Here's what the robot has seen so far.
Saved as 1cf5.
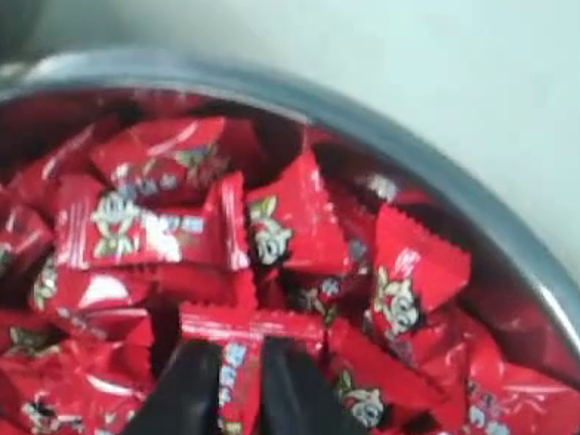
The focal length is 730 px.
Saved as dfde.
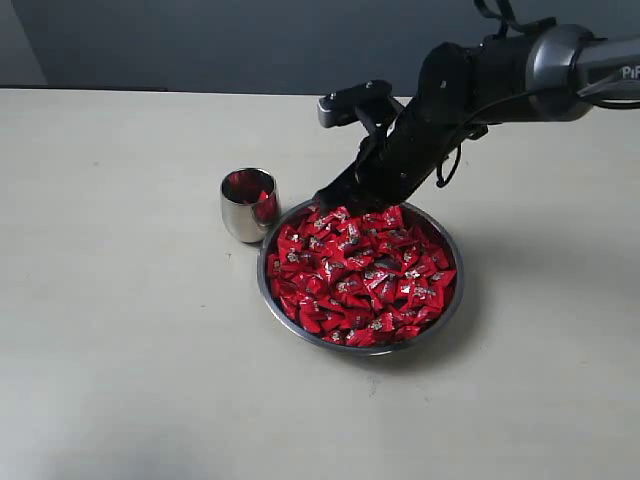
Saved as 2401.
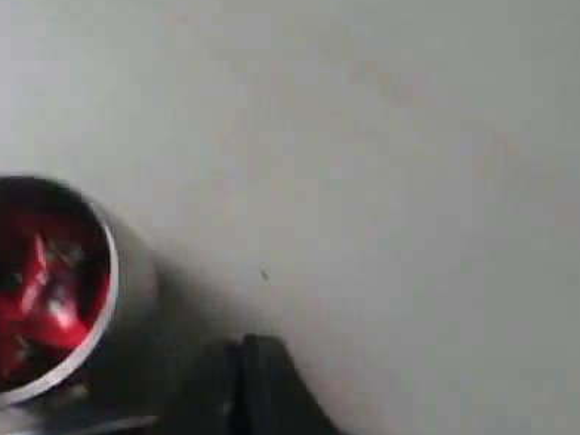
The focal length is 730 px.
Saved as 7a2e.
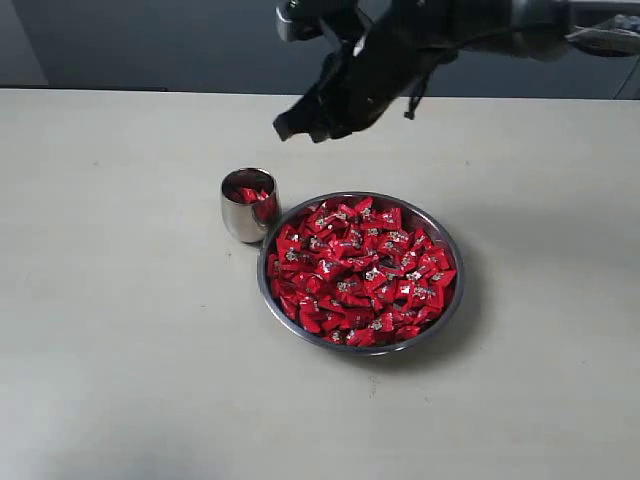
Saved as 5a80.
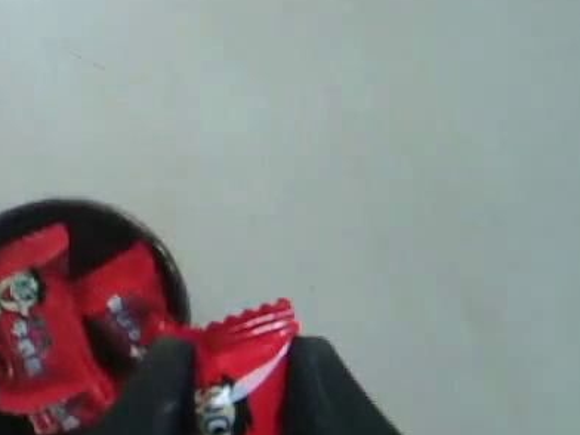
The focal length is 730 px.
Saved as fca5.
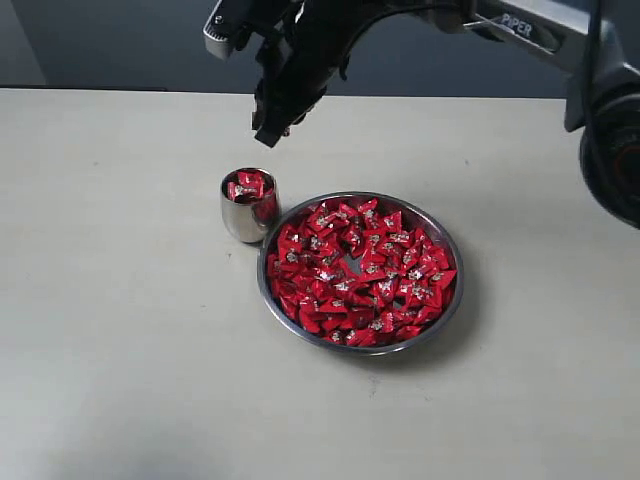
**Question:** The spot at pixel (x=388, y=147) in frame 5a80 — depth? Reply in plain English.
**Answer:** 0.301m from the camera.

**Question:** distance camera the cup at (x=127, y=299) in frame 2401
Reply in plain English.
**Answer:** Around 0.202m.

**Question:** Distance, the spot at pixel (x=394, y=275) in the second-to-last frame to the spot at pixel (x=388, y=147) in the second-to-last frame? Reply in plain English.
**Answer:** Around 0.053m.

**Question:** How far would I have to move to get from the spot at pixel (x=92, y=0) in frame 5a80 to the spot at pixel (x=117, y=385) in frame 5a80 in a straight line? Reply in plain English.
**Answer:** Somewhere around 0.155m.

